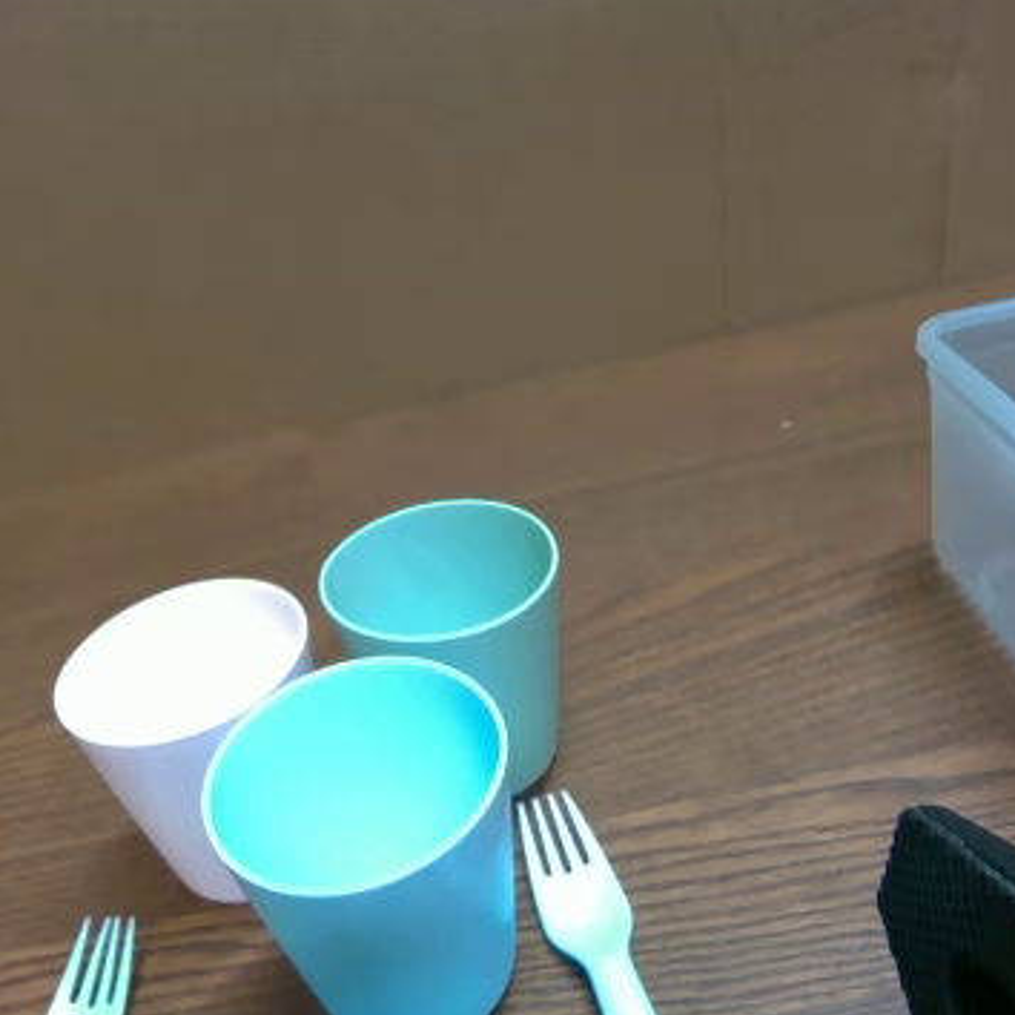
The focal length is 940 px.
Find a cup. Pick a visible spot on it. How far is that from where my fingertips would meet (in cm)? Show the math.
Where the fingertips would meet: at (426, 837), depth ≈ 9.5 cm
Cup: at (182, 663), depth ≈ 30.2 cm
Ahead = object depth − fingertip depth = 30.2 − 9.5 = 20.7 cm
Right of the fingertips ≈ -8.2 cm
Down from the fingertips ≈ 1.7 cm
Distance = √(ahead² + right² + down²) = √(20.7² + (-8.2)² + 1.7²) = 22.3 cm
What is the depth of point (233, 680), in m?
0.30
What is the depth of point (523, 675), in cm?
28.2
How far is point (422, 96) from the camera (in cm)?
52.4
